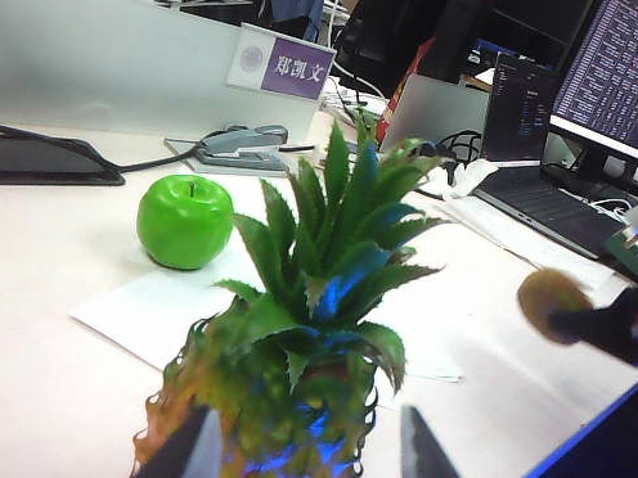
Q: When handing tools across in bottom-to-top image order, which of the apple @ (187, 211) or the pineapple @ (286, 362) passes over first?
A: The pineapple.
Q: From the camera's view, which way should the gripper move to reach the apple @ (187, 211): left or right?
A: Left.
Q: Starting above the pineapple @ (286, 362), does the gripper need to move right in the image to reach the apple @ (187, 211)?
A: No.
